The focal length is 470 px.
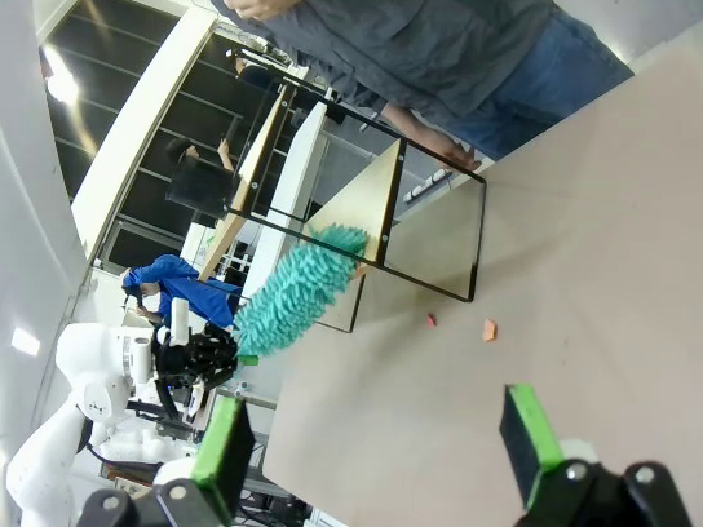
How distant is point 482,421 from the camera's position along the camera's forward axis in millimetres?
528

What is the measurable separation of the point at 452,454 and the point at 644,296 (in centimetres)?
31.2

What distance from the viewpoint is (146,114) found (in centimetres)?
481.9

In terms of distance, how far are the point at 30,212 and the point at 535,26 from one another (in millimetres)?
3524

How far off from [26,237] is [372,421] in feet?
11.157

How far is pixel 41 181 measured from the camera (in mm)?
2913

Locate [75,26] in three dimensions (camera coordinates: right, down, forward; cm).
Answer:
(-352.3, -305.2, 465.2)

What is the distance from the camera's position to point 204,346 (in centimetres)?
76.7

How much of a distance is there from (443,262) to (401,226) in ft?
0.712

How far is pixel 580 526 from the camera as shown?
8.5 cm

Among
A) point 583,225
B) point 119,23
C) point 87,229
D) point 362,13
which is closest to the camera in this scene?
point 583,225

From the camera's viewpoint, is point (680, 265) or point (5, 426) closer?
point (680, 265)

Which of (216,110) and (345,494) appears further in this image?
(216,110)

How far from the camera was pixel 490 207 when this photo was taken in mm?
675

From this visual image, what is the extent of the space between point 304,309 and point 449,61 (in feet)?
1.545

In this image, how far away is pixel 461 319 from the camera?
64.6 centimetres

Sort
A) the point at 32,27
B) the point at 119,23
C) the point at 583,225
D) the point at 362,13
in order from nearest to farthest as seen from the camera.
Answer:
1. the point at 583,225
2. the point at 362,13
3. the point at 32,27
4. the point at 119,23

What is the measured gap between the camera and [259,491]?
2.302 m

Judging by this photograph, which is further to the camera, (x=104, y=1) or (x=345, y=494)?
(x=104, y=1)

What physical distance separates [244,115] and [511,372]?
5.304 m

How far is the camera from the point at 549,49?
0.683 metres

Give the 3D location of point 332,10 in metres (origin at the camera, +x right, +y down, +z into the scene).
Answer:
(-0.031, -0.414, 0.684)

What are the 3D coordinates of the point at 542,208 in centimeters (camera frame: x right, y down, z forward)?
(24.7, -7.2, 56.5)
